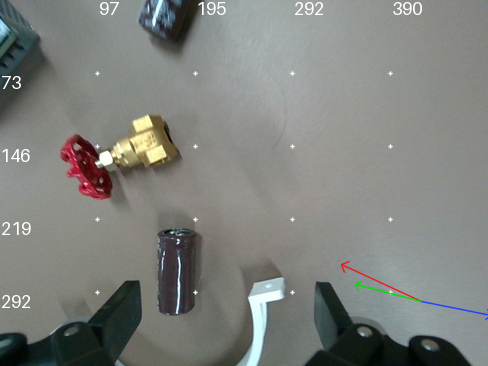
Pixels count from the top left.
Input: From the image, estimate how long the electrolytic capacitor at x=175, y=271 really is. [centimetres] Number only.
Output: 6.5
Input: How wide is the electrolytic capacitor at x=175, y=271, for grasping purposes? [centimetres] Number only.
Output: 2.8
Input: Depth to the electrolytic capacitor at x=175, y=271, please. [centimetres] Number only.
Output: 22.4
